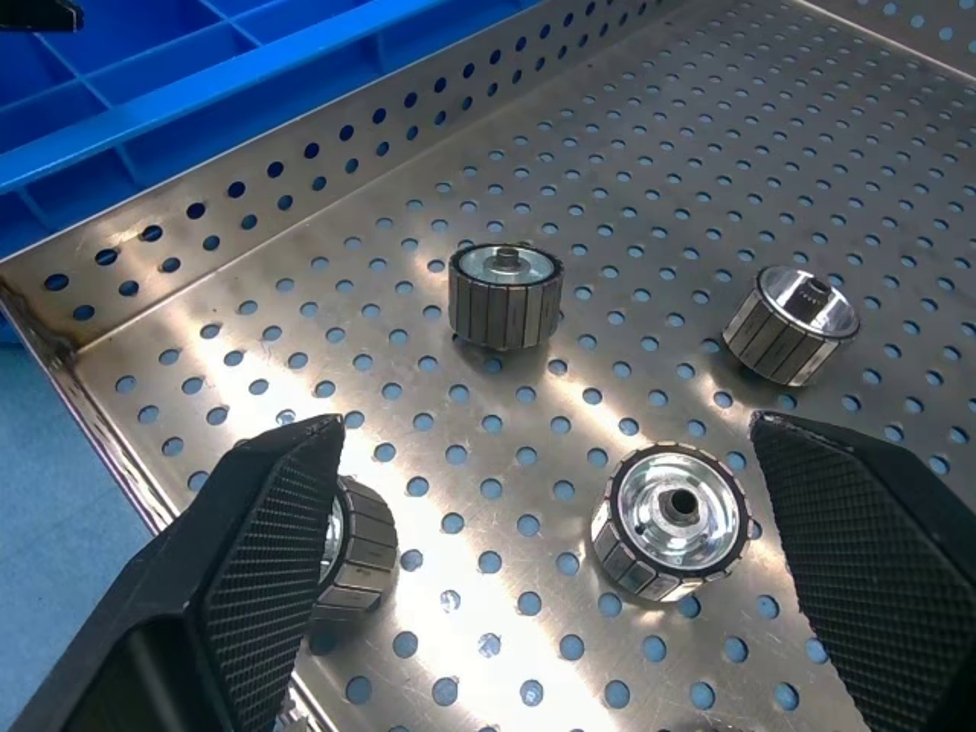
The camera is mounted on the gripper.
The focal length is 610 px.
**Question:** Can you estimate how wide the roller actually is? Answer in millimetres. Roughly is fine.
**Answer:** ~37 mm

